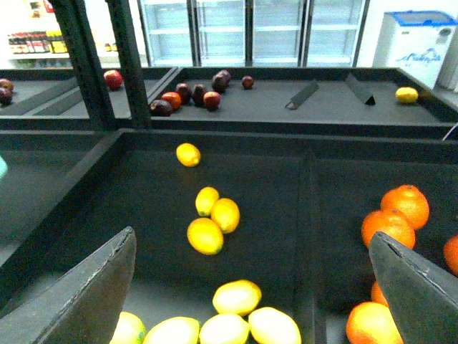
How much jaw opening does the small yellow lemon near <205, 238> require? Report lengths in centimeters.
Answer:
9
how far is the small yellow lemon near <205, 238> from the red apple near <212, 98> in real life
Report lengths in centimeters.
Answer:
81
